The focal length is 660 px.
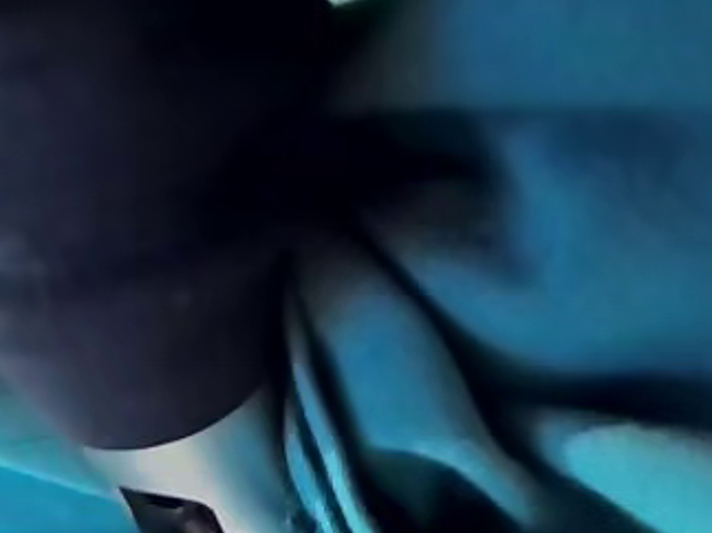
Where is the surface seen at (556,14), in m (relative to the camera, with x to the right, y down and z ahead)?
(0.015, -0.019, 0.049)

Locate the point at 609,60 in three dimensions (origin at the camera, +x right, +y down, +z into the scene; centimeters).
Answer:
(1.9, -1.5, 4.8)

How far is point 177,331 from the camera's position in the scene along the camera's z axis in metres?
0.061

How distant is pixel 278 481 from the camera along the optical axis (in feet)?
0.241

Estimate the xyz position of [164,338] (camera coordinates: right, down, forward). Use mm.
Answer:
(-17, 7, 61)

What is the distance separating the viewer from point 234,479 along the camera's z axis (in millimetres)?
71

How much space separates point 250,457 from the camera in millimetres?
71

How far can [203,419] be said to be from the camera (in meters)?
0.067

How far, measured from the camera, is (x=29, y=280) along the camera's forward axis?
57 millimetres

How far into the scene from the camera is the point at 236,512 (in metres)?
0.073

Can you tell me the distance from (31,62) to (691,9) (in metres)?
0.045

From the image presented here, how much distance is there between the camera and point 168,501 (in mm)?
72

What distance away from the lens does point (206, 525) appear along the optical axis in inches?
2.89
